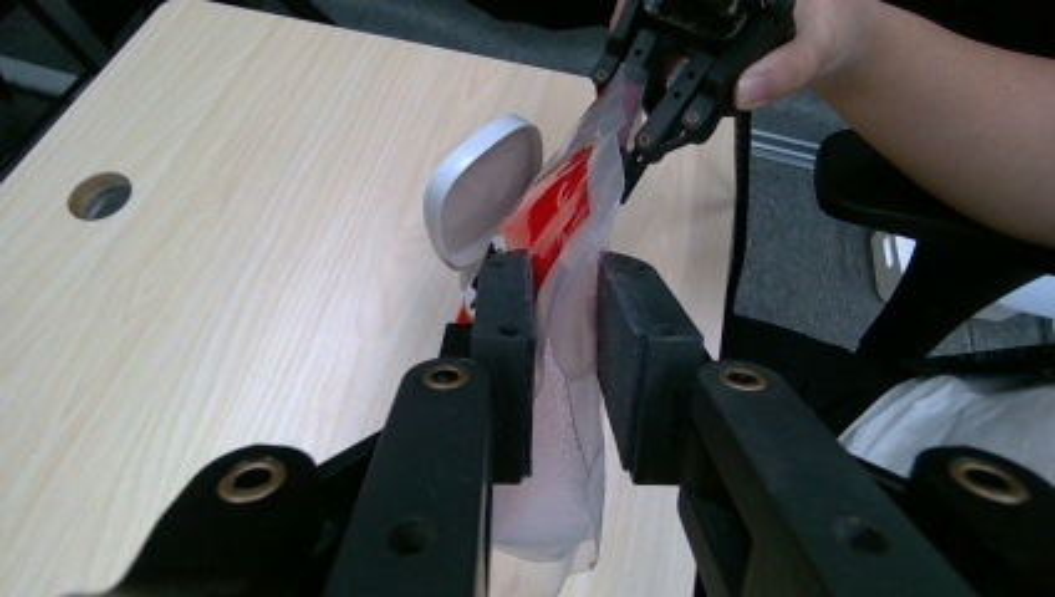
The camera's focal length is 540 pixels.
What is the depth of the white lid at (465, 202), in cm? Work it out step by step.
Actual span: about 7.2 cm
Edge pixels: (436, 248), (519, 121)
Apparent span = sqrt((519 - 436)^2 + (248 - 121)^2) = 152 px
Depth = focal length * actual span / apparent span = 540 * 7.2 / 152 = 25.6 cm
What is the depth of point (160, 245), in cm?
42.4
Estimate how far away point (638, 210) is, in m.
0.451
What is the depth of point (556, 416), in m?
0.111
